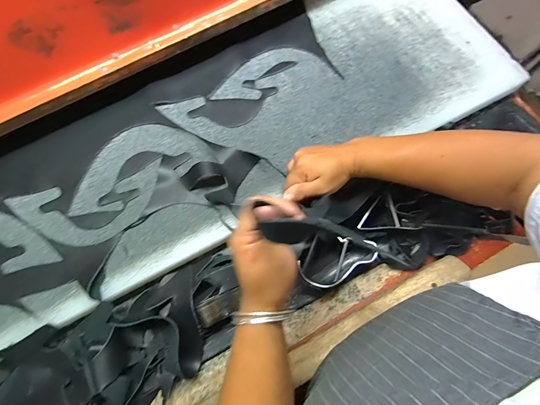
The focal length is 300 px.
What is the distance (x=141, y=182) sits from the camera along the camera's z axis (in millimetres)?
504

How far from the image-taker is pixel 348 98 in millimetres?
538

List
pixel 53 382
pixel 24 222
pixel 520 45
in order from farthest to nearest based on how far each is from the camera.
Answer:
1. pixel 520 45
2. pixel 24 222
3. pixel 53 382

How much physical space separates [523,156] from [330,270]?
0.904 ft

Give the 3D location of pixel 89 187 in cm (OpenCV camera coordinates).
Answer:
(-29.8, -2.4, 50.5)

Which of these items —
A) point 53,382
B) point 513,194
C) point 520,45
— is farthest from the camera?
point 520,45

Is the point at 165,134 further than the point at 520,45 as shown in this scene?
No

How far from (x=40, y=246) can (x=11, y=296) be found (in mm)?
80

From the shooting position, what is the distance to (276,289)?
0.282 metres

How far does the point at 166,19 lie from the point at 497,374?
1.926 ft

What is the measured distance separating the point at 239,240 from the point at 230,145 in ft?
0.910

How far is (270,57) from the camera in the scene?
0.566 metres

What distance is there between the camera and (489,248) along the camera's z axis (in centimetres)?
47.2

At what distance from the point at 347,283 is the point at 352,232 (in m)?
0.078

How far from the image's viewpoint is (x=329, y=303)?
1.501 feet

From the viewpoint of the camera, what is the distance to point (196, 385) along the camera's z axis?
0.431 meters

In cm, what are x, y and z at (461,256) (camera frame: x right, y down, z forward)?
(29.1, 8.2, 46.4)

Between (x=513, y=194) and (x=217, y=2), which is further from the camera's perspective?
(x=217, y=2)

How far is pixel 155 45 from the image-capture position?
1.639 feet

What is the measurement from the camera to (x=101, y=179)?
0.508 m

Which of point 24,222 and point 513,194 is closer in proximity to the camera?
point 513,194

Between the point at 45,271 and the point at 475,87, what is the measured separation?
77.4 cm

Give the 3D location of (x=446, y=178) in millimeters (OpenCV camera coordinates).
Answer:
(214, -29, 370)
